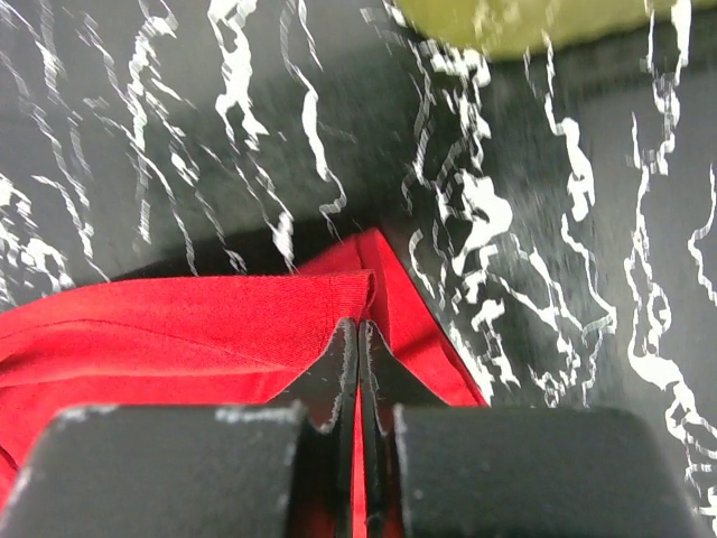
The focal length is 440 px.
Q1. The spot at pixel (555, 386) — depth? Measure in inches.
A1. Roughly 10.7 inches.

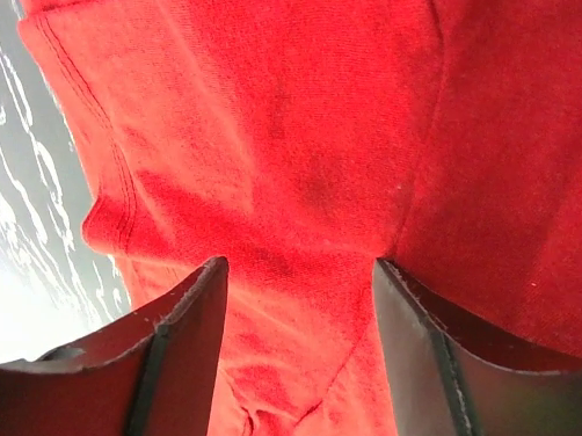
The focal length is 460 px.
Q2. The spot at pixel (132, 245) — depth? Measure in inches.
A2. Roughly 8.8 inches.

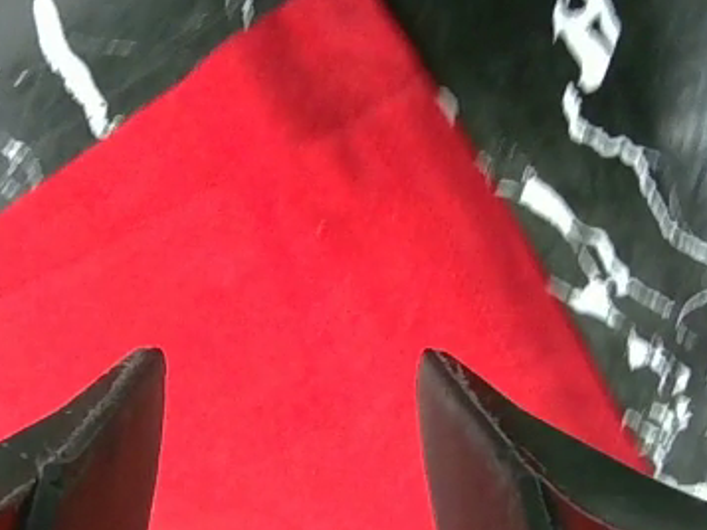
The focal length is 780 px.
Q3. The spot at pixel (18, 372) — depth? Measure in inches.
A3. Roughly 11.6 inches.

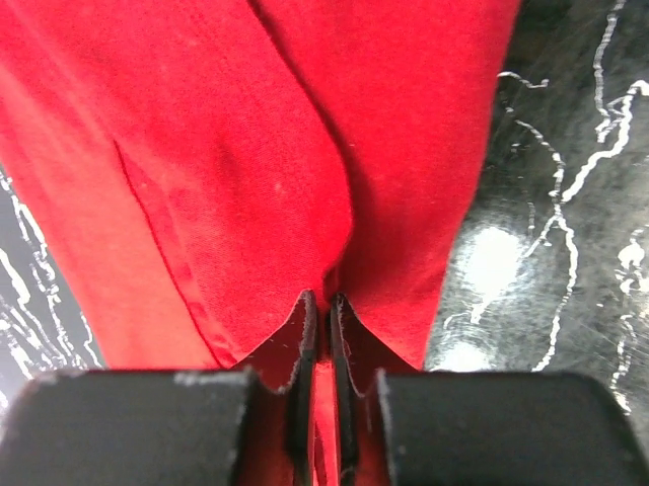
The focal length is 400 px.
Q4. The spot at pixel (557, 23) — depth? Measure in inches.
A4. Roughly 4.1 inches.

